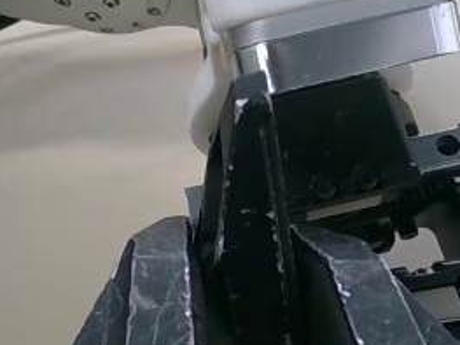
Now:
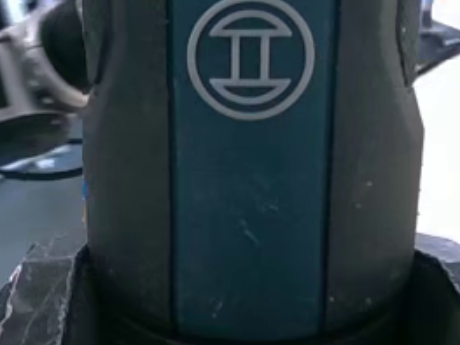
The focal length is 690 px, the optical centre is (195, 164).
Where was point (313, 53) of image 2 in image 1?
moved
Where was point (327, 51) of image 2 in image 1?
moved
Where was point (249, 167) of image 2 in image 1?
moved
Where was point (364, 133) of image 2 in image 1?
moved
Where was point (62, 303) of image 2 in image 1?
on the gripper
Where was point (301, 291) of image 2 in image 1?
moved
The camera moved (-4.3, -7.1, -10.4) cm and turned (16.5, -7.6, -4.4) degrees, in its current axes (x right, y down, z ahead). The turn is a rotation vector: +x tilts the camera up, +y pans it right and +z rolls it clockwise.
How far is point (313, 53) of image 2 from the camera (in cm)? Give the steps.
Match in image 1: it moved, so can't triangulate
Depth ≈ 6.5 cm
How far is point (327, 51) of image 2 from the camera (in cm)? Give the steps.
Match in image 1: it moved, so can't triangulate
Depth ≈ 6.5 cm
